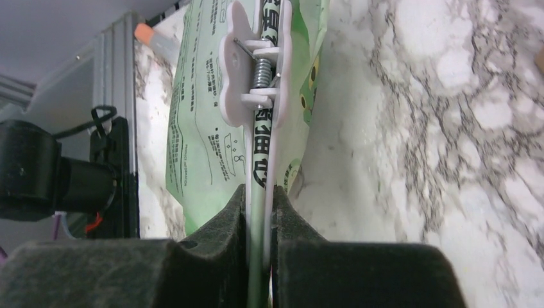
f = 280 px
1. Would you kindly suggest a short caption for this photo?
Gripper's view over a marbled surface
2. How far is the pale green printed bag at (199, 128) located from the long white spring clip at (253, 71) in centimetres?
7.2
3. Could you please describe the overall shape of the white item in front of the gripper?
Long and narrow
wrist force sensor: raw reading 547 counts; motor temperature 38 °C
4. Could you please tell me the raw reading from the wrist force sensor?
547 counts
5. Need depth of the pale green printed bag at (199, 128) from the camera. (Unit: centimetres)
16.8
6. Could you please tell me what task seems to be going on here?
Handling a clip at a bag
